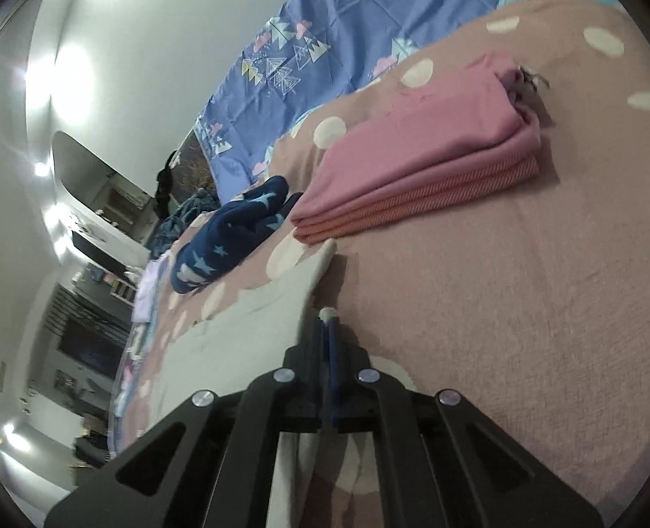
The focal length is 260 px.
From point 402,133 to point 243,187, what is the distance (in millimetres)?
879

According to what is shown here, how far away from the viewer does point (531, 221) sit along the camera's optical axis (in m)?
0.092

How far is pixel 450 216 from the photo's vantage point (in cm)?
13.5

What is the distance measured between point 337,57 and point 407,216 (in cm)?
77.2

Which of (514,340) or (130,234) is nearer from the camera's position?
(514,340)

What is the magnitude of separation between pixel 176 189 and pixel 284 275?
4.699 ft

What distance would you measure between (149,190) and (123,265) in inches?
93.67

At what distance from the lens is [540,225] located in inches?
3.42

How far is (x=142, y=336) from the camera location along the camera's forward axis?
0.845m

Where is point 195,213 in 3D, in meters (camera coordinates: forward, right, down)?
(1.136, -0.623, -0.241)

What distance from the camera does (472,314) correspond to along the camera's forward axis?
96 millimetres

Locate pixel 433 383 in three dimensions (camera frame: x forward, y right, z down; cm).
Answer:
(9.1, 4.3, 4.8)

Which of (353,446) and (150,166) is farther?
(150,166)

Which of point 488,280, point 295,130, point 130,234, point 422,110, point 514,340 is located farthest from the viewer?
point 130,234

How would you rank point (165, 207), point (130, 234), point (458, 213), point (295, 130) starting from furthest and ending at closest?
point (130, 234) > point (165, 207) > point (295, 130) > point (458, 213)

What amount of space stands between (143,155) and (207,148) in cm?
84.0

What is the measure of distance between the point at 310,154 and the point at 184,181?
1.099m

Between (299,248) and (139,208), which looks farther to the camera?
(139,208)

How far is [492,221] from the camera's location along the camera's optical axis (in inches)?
4.34

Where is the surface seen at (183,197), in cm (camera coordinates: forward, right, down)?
(131.2, -81.1, -37.4)

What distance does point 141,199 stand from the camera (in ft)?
10.924

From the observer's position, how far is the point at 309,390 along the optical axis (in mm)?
78

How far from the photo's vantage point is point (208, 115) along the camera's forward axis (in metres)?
0.962
